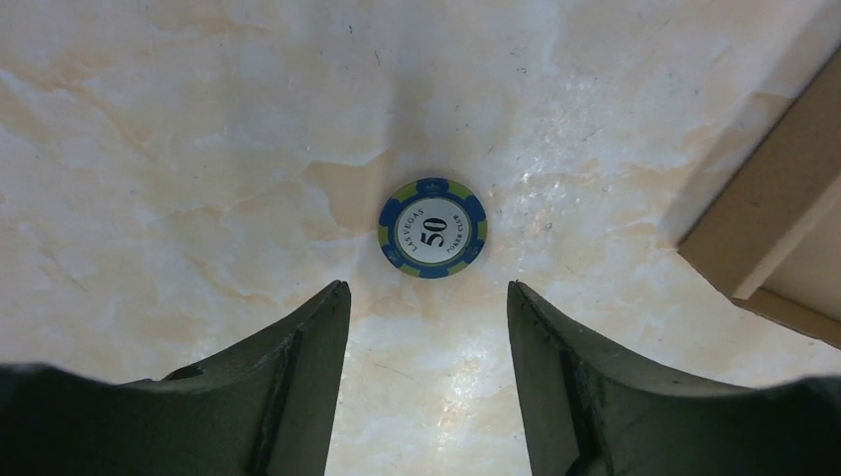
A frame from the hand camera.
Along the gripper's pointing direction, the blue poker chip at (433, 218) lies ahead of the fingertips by 2.3 cm.
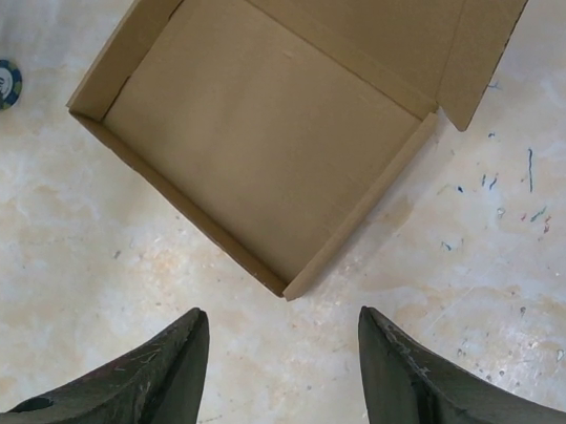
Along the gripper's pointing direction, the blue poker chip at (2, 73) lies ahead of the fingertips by 25.9 cm.
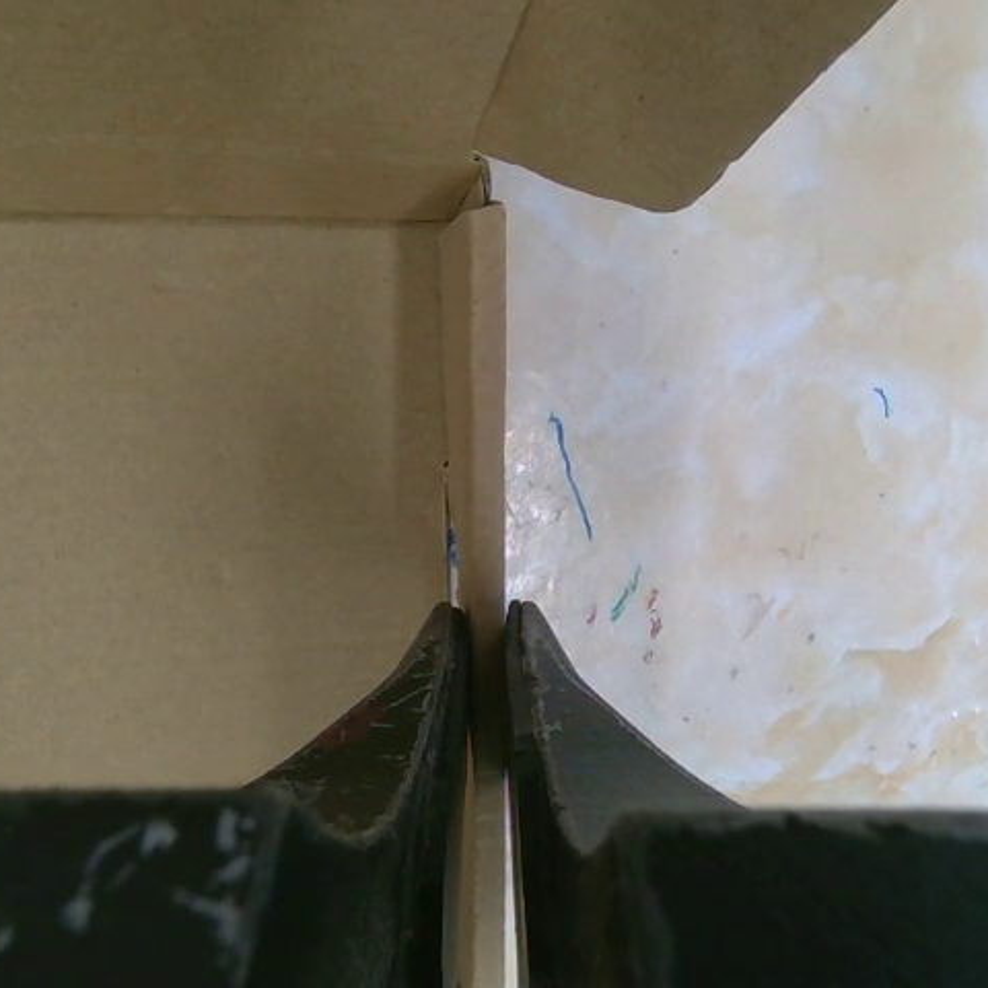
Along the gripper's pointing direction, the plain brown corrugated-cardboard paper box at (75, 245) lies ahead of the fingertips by 3.6 cm.
